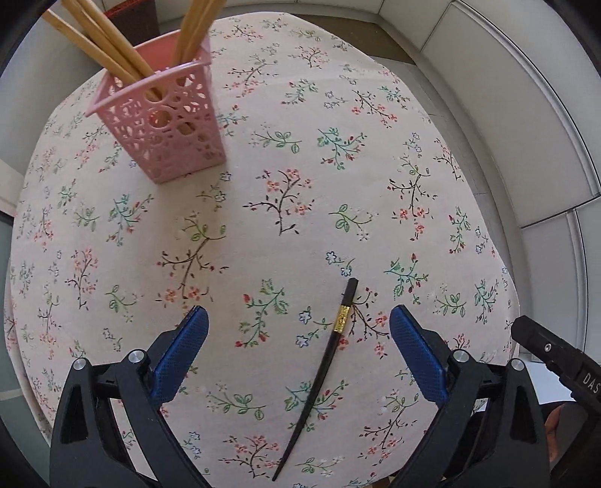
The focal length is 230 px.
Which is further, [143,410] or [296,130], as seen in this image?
[296,130]

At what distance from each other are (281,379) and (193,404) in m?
0.076

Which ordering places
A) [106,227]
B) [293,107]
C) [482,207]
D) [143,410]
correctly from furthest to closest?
[482,207]
[293,107]
[106,227]
[143,410]

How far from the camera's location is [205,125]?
0.128 m

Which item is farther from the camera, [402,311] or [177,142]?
[177,142]

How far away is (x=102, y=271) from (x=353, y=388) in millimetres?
231

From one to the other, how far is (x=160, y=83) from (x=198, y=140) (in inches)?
2.36

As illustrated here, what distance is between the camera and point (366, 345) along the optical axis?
0.162m

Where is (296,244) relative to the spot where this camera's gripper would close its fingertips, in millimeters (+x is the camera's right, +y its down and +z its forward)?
(-3, -35, 40)

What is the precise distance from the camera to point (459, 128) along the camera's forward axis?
599 mm

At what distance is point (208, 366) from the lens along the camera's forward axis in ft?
0.473

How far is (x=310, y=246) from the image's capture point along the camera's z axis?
0.172 m

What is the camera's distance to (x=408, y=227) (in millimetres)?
186

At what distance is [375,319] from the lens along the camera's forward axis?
16.6 centimetres

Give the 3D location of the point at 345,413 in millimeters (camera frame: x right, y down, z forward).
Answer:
(36, 135, 147)

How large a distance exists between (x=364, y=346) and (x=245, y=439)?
0.124m

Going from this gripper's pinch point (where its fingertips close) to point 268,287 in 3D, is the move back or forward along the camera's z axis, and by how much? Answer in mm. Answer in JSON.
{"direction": "forward", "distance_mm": 32}

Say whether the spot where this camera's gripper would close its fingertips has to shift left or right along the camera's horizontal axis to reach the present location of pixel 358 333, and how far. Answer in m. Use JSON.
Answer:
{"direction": "right", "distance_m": 0.044}

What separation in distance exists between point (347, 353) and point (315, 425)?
6.7 cm

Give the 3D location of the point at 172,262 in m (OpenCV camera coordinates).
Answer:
(-0.097, 0.013, 0.157)

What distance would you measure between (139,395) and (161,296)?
0.120 m

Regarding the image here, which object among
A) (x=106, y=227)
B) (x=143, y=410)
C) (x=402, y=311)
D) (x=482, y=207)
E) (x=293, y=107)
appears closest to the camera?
(x=143, y=410)

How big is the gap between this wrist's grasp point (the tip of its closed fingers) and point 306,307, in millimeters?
34

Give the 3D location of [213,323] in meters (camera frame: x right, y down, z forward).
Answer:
(-0.062, 0.056, 0.152)

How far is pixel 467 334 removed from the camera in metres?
0.173

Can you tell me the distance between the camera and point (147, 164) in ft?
0.453

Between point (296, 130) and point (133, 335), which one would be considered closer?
point (133, 335)
